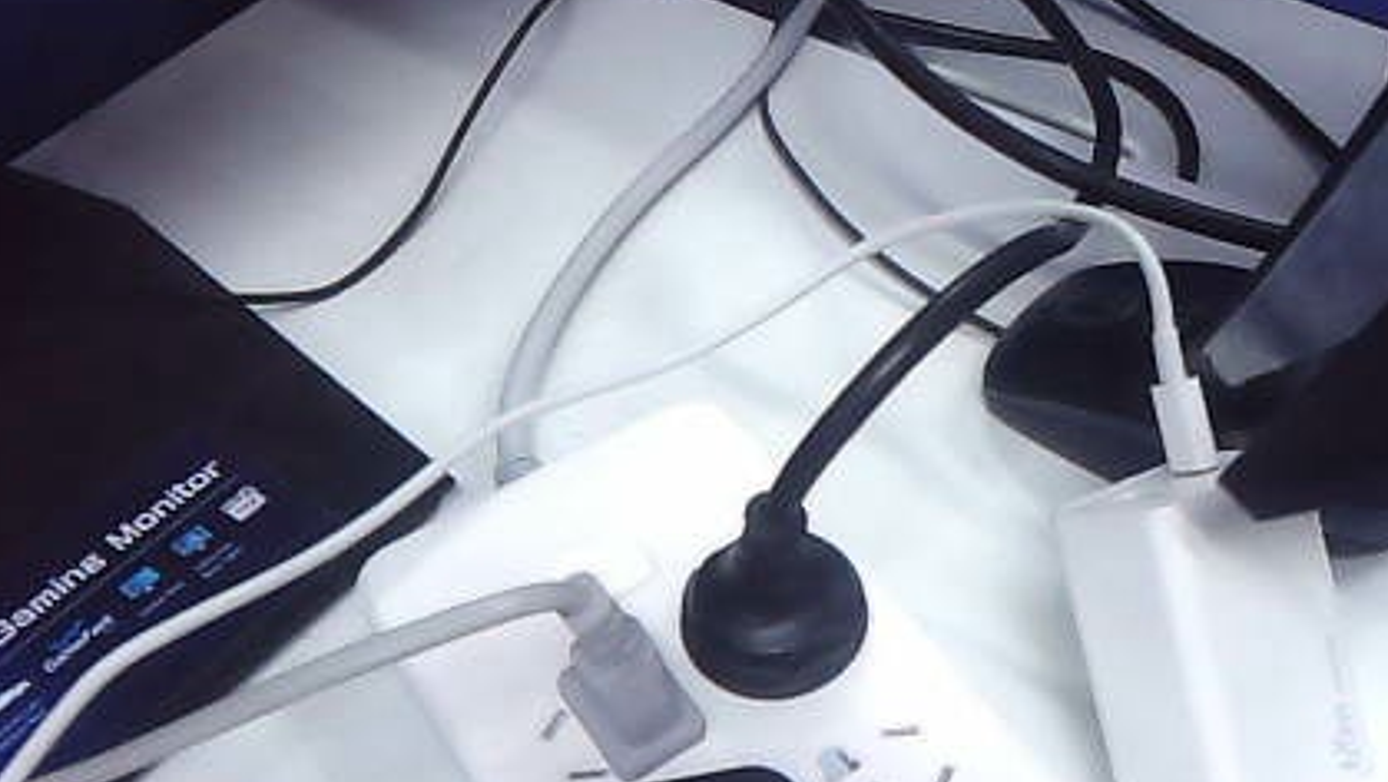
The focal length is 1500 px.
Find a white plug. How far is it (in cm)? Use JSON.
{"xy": [1200, 601], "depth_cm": 28.6}
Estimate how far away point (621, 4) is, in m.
0.504
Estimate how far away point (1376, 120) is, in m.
0.268
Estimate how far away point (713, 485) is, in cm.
33.6
